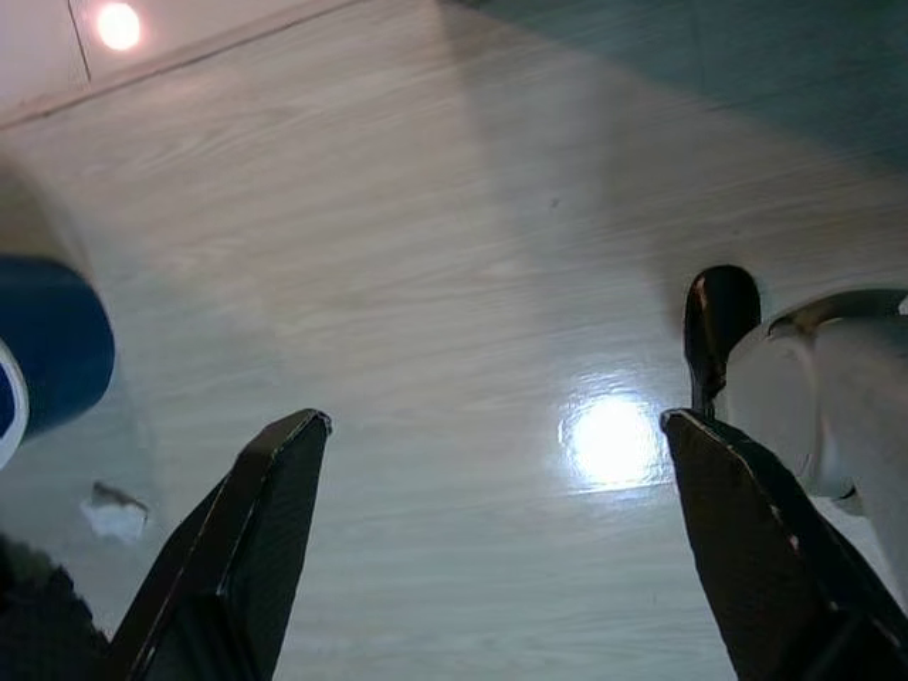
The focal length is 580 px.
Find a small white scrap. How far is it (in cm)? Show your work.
Pixel: (109, 510)
Edges: (86, 501), (143, 529)
Apparent span = √((143 - 86)² + (529 - 501)²) = 64 px
True span ≈ 8.6 cm
Distance = focal length × true span / apparent span = 580 × 8.6 / 64 = 77.9 cm
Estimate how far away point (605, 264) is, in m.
0.608
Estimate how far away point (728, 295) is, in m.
0.552
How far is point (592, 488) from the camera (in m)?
0.653
